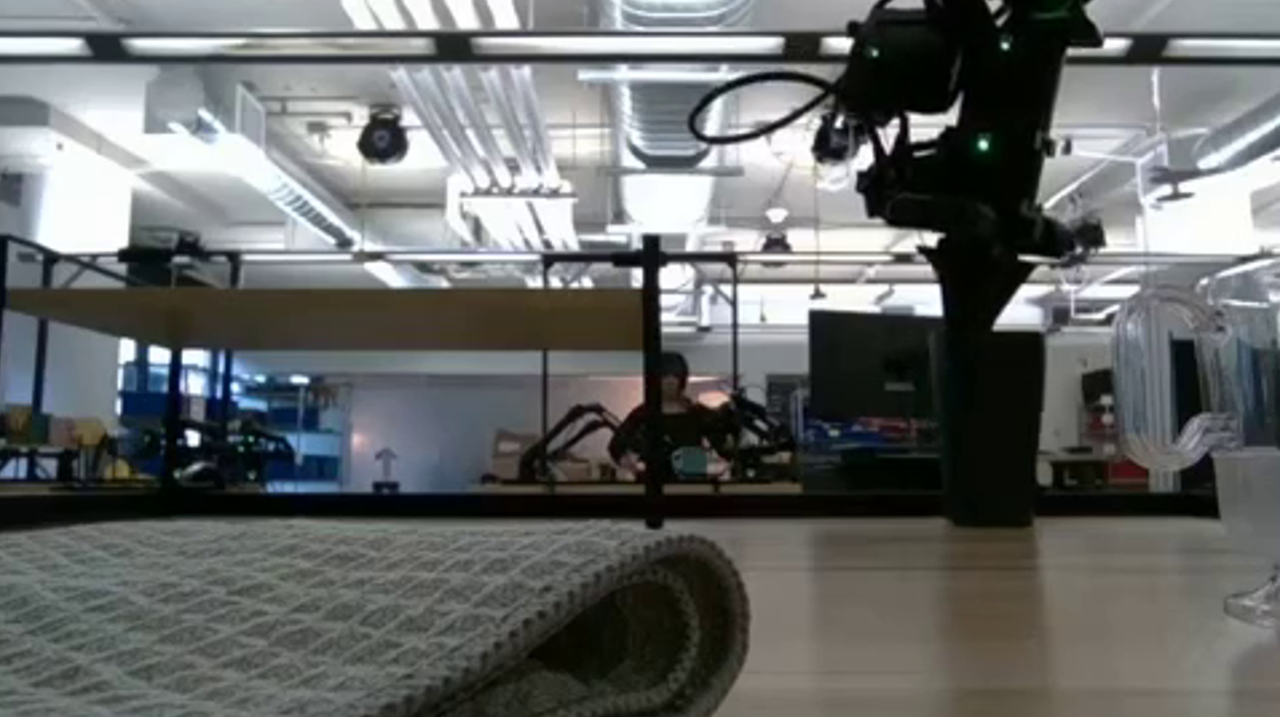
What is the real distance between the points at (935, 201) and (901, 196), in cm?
2.1
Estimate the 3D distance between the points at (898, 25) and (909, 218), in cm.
17.0
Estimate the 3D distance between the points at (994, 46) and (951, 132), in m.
0.054
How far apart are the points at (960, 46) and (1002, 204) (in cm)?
11.7
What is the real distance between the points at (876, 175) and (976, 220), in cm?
10.3
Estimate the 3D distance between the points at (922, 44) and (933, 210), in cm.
13.6
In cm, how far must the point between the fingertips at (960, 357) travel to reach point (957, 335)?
1.8
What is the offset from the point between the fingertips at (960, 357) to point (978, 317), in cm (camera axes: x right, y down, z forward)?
0.4, -2.5, -2.4
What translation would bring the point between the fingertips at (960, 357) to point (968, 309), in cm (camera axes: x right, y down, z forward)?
-0.2, -3.0, -2.1
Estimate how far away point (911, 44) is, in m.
0.561
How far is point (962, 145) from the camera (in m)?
0.547
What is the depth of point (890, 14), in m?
0.591
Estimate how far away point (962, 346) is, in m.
0.571
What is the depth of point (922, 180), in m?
0.563
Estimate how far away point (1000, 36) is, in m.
0.528
